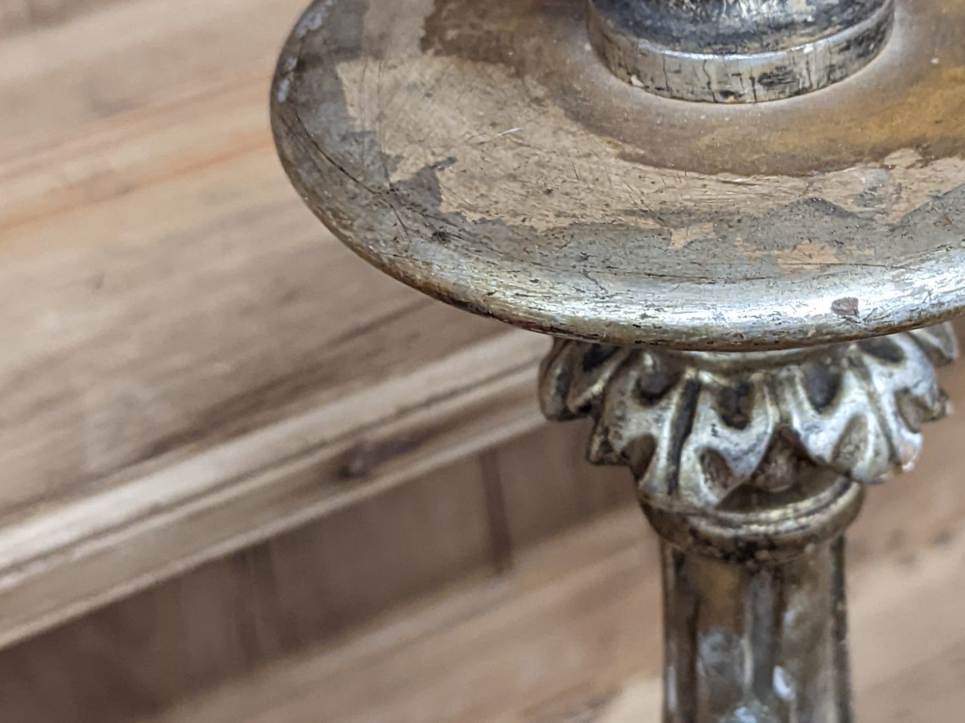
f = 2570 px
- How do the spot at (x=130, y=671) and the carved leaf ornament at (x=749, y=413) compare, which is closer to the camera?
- The carved leaf ornament at (x=749, y=413).
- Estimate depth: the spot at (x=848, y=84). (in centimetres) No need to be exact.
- About 30 centimetres.
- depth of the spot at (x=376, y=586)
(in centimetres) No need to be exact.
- About 56 centimetres.
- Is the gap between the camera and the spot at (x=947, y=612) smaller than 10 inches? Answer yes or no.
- No.
